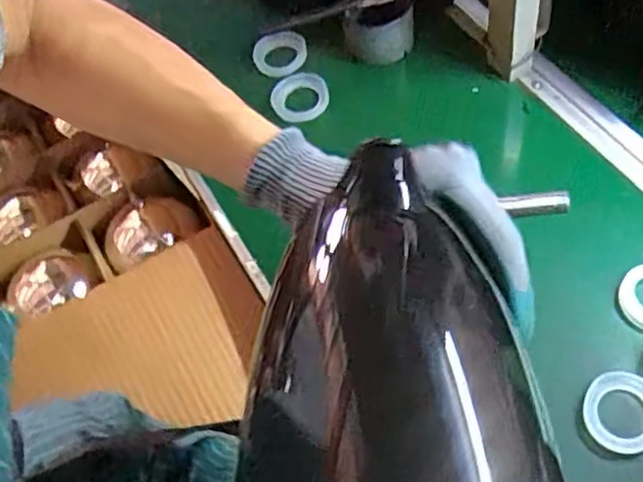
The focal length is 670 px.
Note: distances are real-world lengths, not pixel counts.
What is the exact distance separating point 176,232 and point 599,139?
17.88 inches

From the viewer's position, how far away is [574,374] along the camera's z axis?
0.50 m

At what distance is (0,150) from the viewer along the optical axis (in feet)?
2.79

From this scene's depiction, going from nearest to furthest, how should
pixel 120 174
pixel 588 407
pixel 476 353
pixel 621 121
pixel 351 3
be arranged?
pixel 476 353, pixel 588 407, pixel 621 121, pixel 351 3, pixel 120 174

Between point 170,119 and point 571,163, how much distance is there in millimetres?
395

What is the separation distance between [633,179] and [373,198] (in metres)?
0.42

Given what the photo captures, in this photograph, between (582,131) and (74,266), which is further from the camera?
(74,266)

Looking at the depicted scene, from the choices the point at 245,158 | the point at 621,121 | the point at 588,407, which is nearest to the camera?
the point at 245,158

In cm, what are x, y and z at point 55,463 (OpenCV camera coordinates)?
(-15.3, 13.0, 42.1)

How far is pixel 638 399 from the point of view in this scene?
1.585 ft

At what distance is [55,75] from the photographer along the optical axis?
0.39 m

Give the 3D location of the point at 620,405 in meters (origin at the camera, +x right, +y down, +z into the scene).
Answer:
(0.222, 0.123, 0.484)

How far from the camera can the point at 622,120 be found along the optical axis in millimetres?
618

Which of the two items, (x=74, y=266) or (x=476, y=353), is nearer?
(x=476, y=353)

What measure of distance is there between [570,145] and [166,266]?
16.08 inches

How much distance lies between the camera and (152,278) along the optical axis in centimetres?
68.4

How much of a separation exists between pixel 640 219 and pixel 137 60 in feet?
1.42

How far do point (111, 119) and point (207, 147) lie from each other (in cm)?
6.9

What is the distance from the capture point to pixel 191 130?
368mm

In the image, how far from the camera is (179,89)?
38.0 centimetres

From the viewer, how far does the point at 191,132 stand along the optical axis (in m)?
0.37

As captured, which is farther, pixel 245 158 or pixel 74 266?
pixel 74 266

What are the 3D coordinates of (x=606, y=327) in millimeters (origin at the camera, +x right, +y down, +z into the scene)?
(230, 70, 523)
